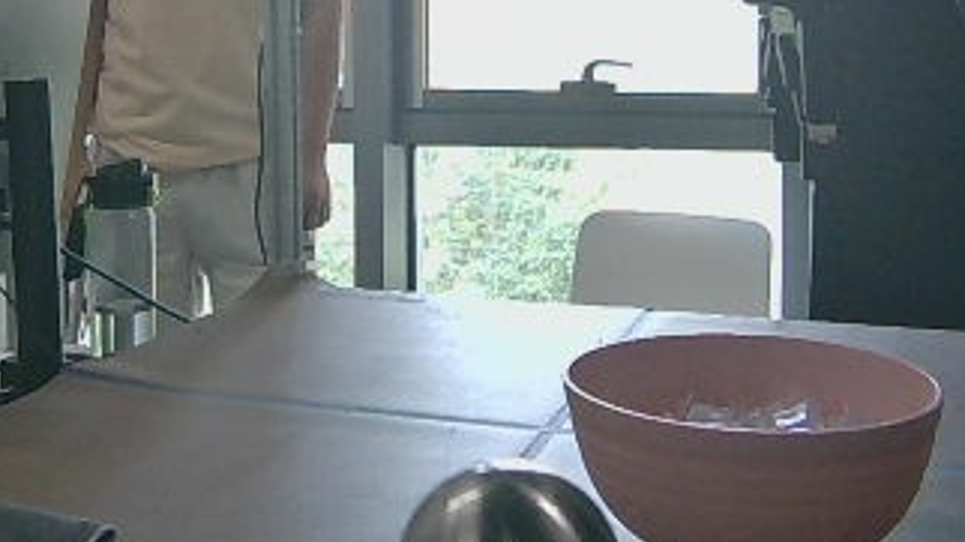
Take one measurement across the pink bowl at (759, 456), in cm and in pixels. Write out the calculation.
Actual size: about 16.6 cm
Opposite edges: (582, 449), (923, 467)
Size in pixels = sqrt((923 - 582)^2 + (467 - 449)^2) = 341 px
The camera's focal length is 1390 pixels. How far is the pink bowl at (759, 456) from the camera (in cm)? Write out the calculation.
Distance = focal length * actual size / size in pixels = 1390 * 16.6 / 341 = 67.7 cm
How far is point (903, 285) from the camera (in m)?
2.277
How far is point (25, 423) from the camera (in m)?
0.995
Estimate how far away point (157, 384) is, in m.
1.091
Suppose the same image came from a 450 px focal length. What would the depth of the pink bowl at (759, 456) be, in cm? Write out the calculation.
Distance = focal length * actual size / size in pixels = 450 * 16.6 / 341 = 21.9 cm
